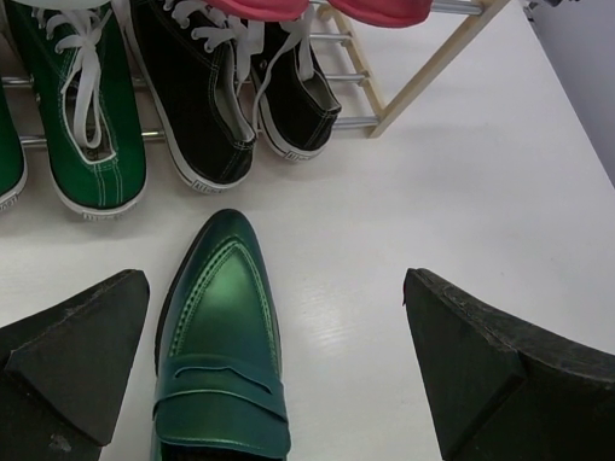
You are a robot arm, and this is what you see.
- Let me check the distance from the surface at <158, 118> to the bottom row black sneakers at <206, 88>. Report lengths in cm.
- It comes to 8.5 cm.
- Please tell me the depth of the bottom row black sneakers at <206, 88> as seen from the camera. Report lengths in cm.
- It's about 36.9 cm away.
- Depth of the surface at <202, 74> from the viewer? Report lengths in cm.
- That's 37.2 cm.
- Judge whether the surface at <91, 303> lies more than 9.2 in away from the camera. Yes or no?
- no
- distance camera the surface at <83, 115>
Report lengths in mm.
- The surface at <83, 115> sits about 307 mm away.
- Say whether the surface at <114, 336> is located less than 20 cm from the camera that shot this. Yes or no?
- yes
